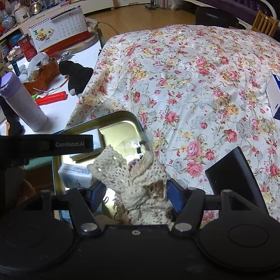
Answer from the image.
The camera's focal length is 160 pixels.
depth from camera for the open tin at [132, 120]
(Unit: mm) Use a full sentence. The camera's distance to the open tin at [132, 120] comes out to 351 mm.
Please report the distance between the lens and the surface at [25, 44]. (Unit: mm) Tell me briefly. The surface at [25, 44] is at a depth of 546 mm.
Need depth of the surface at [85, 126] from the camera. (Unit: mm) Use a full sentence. Judging by eye, the surface at [85, 126] is 346 mm from the camera.
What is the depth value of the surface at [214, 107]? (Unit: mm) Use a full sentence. Along the camera's viewing axis, the surface at [214, 107] is 270 mm out.
